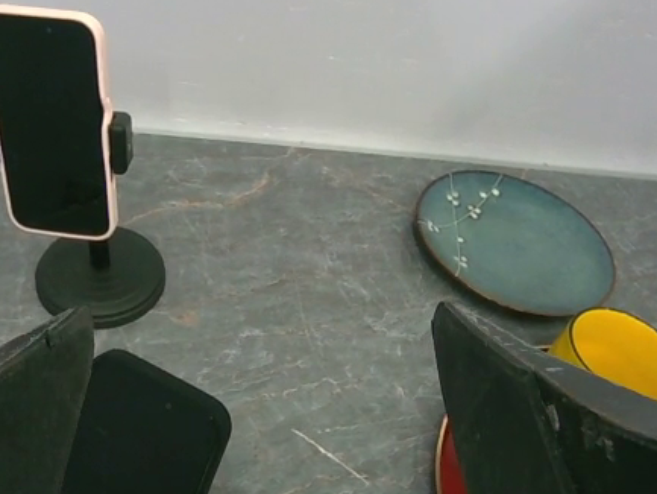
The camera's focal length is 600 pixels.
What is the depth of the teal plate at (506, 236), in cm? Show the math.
Physical size ≈ 20.8 cm
Opposite edges: (421, 196), (609, 291)
Apparent size = sqrt((609 - 421)^2 + (291 - 196)^2) = 211 px
Distance from the camera = focal length * physical size / apparent size = 600 * 20.8 / 211 = 59.1 cm
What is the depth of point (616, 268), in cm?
65.0
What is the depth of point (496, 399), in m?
0.108
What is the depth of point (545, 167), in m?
0.775
